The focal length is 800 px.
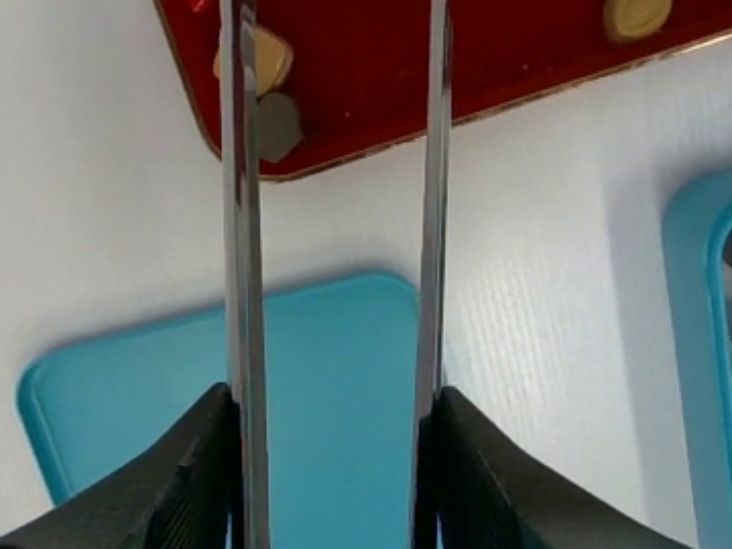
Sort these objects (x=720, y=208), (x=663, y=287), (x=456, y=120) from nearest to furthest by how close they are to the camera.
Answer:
(x=720, y=208) → (x=456, y=120) → (x=663, y=287)

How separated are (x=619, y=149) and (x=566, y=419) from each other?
0.368 ft

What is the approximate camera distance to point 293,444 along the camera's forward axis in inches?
13.67

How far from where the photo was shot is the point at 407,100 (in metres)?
0.312

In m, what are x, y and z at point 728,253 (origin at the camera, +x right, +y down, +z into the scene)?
(0.134, -0.008, 0.298)

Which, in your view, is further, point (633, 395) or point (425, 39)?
point (633, 395)

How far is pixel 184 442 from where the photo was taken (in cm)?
11.5

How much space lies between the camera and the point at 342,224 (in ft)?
1.070

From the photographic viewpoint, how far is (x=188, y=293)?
33.8 cm

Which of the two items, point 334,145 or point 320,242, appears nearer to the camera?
point 334,145

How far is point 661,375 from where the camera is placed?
32.6 cm

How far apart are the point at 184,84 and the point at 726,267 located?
21.6cm

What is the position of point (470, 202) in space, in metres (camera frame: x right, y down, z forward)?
(0.041, -0.028, 0.319)

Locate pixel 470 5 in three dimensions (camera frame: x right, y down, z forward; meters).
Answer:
(0.039, -0.100, 0.303)

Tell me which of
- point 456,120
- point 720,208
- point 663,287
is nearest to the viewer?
point 720,208

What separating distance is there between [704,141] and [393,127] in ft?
0.389

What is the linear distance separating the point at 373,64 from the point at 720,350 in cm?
16.3

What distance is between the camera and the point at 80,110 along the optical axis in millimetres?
326

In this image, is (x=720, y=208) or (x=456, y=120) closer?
(x=720, y=208)

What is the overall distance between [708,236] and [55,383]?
10.73 inches

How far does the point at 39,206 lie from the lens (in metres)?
0.336

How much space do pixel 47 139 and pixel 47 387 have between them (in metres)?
0.109

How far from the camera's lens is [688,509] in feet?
1.107
